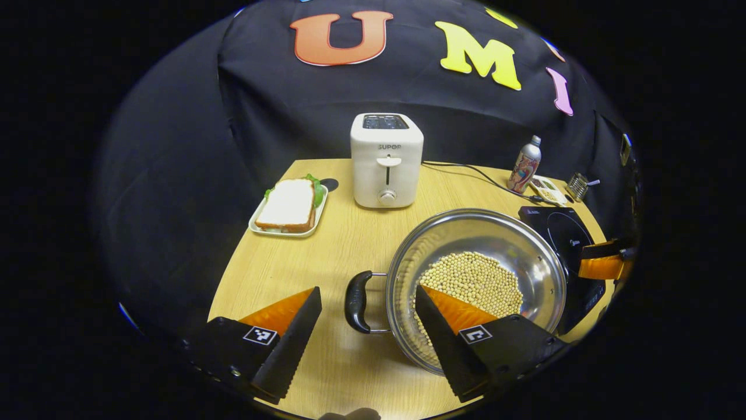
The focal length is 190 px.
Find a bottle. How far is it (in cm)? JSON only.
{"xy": [516, 187], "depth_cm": 38.2}
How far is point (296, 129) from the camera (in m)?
0.482
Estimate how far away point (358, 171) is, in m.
0.286
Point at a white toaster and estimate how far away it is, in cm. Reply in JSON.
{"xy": [387, 139], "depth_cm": 24.4}
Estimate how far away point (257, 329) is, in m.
0.064
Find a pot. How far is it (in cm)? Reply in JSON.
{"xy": [480, 231], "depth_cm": 24.0}
